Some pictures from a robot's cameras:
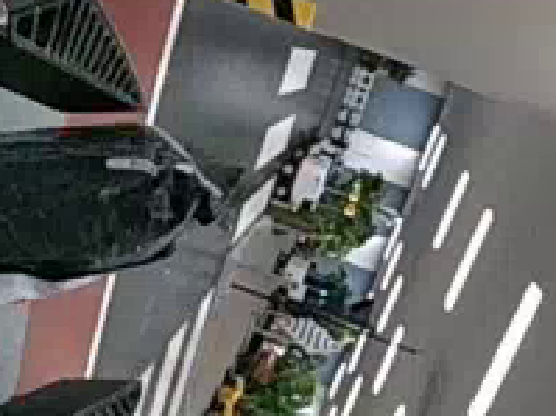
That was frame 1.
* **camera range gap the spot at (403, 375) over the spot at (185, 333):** 1.17 m.
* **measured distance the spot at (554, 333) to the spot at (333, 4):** 2.64 m.
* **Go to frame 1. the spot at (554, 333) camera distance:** 3.64 m.
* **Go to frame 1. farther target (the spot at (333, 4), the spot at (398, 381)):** The spot at (398, 381).
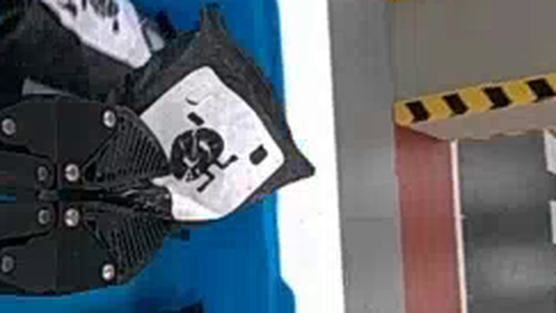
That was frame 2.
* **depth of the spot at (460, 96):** 2.22 m.
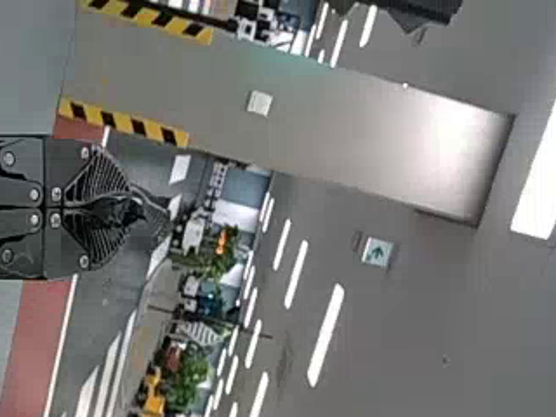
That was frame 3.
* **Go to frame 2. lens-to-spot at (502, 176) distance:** 4.21 m.
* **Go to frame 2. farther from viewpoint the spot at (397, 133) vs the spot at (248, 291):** The spot at (397, 133).
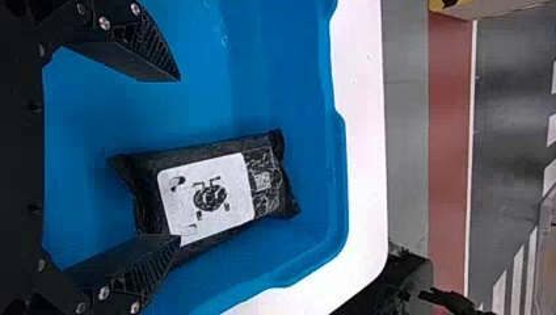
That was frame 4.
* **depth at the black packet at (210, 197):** 0.21 m.
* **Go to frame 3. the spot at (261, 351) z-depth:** 7.66 m.
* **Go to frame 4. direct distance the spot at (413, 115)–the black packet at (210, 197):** 2.02 m.
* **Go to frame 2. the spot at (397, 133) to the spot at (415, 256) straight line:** 0.67 m.
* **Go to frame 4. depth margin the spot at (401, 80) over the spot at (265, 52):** 1.57 m.
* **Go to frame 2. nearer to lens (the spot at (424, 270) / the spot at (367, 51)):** The spot at (367, 51).
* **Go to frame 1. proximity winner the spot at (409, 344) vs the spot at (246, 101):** The spot at (246, 101).
